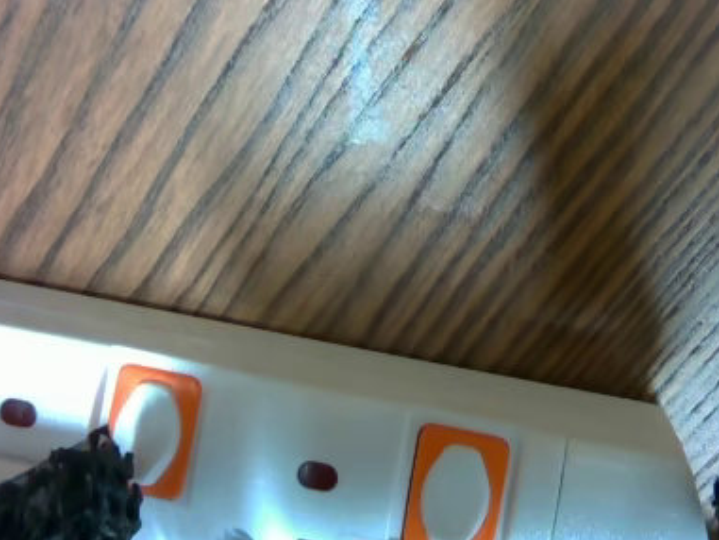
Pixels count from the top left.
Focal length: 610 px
Q1. Tell me how far it is between point (17, 286) and point (102, 57).
A: 5 cm B: 2 cm
A1. A

Q2. Tell me how far it is between point (282, 76) and point (465, 527).
A: 5 cm B: 8 cm C: 3 cm D: 2 cm
A2. B

Q3. Tell me how far it is between point (121, 257) and point (329, 95). Round it.
A3. 5 cm

Q4. Point (282, 76) or point (17, 286), which one's closer?
A: point (282, 76) B: point (17, 286)
A4. A

Q5. What is the distance between the camera and point (121, 257)?
A: 13 cm B: 6 cm C: 27 cm
A5. A

